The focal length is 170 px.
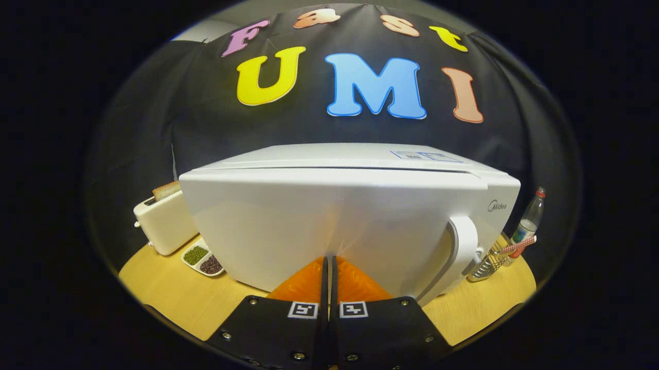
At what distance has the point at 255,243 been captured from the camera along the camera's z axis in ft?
0.497

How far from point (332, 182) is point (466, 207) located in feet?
0.341

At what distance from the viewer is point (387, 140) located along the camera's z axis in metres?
0.521

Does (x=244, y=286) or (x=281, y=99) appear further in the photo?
(x=281, y=99)

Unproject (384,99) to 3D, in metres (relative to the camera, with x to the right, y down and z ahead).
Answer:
(0.168, -0.354, 0.466)

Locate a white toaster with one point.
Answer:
[165, 221]

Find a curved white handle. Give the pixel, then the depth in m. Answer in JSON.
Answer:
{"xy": [463, 246], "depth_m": 0.084}

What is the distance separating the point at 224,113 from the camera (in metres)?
0.517

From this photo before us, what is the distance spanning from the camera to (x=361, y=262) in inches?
5.42

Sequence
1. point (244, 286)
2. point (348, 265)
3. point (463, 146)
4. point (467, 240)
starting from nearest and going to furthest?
point (467, 240), point (348, 265), point (244, 286), point (463, 146)

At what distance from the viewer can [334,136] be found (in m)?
0.540

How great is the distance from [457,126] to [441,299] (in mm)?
619

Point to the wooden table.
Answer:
(170, 298)

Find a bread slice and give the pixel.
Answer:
[166,190]

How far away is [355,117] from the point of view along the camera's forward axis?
0.507 meters

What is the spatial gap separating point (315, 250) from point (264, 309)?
0.083 m

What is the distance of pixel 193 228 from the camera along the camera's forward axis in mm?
365

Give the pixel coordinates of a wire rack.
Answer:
(491, 262)

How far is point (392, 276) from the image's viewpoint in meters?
0.143

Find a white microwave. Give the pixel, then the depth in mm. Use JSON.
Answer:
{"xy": [350, 216], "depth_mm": 117}

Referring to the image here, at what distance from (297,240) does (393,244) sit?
8.0 centimetres

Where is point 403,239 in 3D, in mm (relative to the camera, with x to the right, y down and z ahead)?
(54, 43, 119)

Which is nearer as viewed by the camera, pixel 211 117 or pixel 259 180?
pixel 259 180
